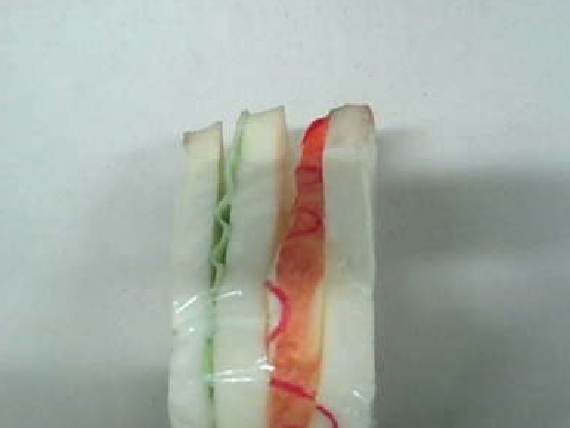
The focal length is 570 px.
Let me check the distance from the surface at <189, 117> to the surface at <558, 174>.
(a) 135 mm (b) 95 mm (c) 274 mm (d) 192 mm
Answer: a
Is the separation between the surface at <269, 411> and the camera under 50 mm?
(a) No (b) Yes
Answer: a
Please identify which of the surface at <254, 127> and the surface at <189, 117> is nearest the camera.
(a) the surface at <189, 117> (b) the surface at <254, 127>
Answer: b
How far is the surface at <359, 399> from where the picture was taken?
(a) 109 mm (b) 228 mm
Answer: a
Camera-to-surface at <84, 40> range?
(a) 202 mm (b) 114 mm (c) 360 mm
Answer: a
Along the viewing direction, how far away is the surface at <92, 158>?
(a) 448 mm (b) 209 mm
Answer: b
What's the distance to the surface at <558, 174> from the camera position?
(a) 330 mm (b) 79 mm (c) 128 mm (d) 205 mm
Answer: d
